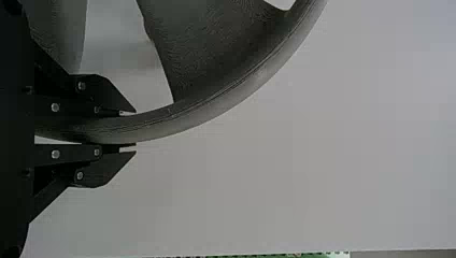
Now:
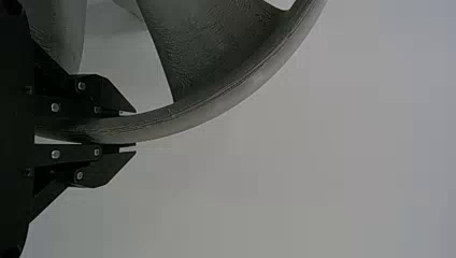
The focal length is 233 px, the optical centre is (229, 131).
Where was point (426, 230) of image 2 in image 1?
[389, 225]
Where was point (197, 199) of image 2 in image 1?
[212, 203]
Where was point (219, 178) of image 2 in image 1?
[230, 186]
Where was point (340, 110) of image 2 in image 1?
[323, 131]
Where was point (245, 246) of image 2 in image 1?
[251, 242]
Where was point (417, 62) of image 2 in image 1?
[378, 96]
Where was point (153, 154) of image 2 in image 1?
[176, 166]
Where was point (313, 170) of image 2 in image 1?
[304, 178]
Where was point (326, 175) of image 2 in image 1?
[314, 182]
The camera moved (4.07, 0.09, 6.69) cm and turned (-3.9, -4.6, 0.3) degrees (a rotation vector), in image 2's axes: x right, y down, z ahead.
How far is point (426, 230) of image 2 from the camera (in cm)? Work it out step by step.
Same point in image 1: (389, 225)
Lens distortion: small
With the camera's turn undone = (389, 225) rotated by (3.9, 4.6, -0.3) degrees = (414, 211)
Disparity in y = 211 − 230 = -19 px
Pixels from centre = 211 − 131 = 80 px
Depth = (focal length × move down − pixels from centre × move ahead) ÷ disparity = (233 × 0.09 − 80 × 6.69) ÷ (-19) = (20.97 − 535.2) ÷ (-19) = -514.23 ÷ (-19) = 27.1 cm
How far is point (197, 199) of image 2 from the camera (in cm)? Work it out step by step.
Same point in image 1: (212, 203)
Lens distortion: small
With the camera's turn undone = (212, 203) rotated by (3.9, 4.6, -0.3) degrees = (231, 186)
Disparity in x = 231 − 197 = 34 px
Pixels from centre = 231 − 229 = 2 px
Depth = (focal length × move right − pixels from centre × move ahead) ÷ disparity = (233 × 4.07 − 2 × 6.69) ÷ 34 = (948.31 − 13.38) ÷ 34 = 934.93 ÷ 34 = 27.5 cm
